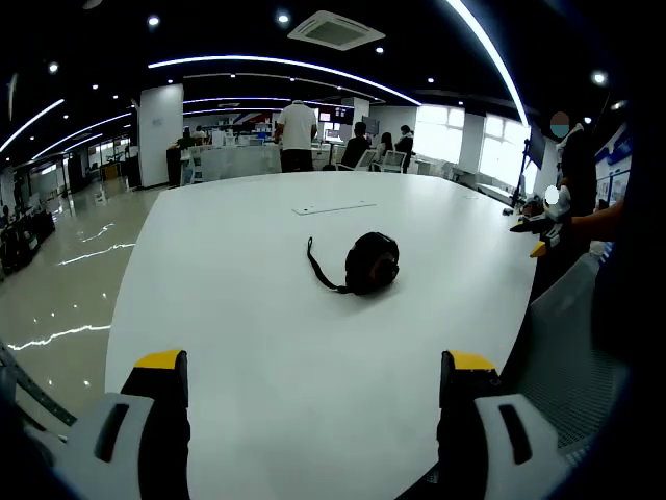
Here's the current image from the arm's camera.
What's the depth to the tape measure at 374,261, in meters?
0.30 meters
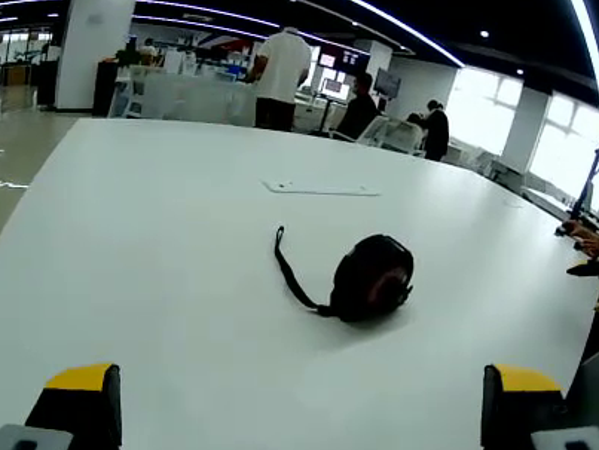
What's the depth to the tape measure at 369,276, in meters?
0.29 meters
